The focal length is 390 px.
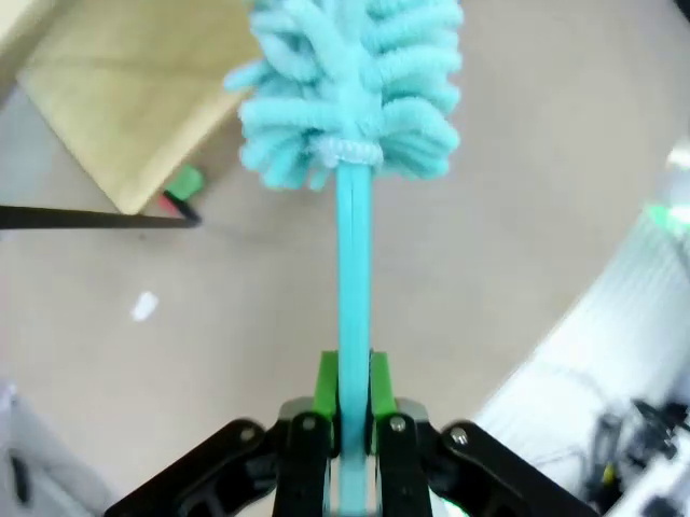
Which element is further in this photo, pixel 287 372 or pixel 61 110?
pixel 287 372

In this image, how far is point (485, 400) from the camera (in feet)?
1.452

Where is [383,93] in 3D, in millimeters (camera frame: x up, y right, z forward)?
(49, 10, 105)

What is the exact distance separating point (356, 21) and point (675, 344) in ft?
3.073

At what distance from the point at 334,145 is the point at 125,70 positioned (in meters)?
0.224

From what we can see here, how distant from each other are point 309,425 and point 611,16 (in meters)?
0.665

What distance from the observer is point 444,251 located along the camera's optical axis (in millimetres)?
420

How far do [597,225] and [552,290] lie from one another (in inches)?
4.30

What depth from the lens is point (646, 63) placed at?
42.2 centimetres

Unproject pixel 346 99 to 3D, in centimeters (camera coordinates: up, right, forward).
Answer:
(4.5, -0.1, 10.1)

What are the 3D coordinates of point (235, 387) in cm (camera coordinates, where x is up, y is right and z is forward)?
(-13.9, -12.8, 41.3)

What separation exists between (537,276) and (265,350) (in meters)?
0.327

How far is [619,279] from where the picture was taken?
605 mm

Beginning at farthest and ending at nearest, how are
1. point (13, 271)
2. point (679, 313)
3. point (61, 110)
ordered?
point (679, 313)
point (13, 271)
point (61, 110)

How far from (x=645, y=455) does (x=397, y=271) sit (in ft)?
2.392

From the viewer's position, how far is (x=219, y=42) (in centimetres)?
22.8

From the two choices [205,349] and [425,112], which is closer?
[425,112]

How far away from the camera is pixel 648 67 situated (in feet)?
1.386

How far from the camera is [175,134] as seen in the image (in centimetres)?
23.2

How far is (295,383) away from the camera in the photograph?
41.9 centimetres

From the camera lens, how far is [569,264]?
43.6 cm

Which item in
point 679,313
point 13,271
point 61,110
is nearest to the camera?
point 61,110

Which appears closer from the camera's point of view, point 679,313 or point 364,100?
point 364,100
